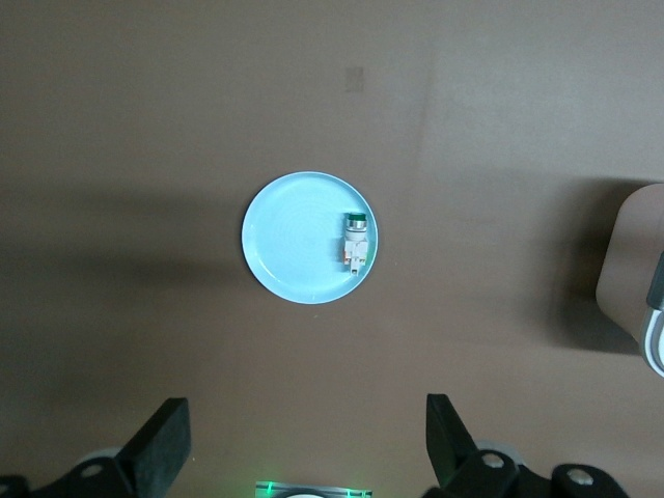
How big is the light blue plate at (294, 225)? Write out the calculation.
Real size ~ 18.5 cm
Edges: (242, 237), (377, 237)
Size in pixels = 377 - 242 = 135 px
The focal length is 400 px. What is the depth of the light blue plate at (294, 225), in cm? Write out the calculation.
Depth = focal length * real size / size in pixels = 400 * 18.5 / 135 = 54.8 cm
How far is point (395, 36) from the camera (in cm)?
50.1
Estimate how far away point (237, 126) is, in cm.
52.8
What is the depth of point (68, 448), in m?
0.66
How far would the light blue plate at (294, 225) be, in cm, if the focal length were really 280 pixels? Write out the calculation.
Depth = focal length * real size / size in pixels = 280 * 18.5 / 135 = 38.4 cm
